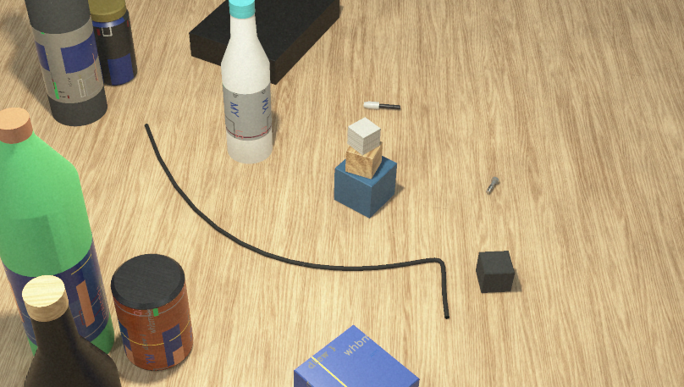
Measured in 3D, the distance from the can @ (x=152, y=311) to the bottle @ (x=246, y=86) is 34 centimeters.
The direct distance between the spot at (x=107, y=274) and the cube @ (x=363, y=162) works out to 33 centimeters.
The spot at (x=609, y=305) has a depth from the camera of 108 centimeters.
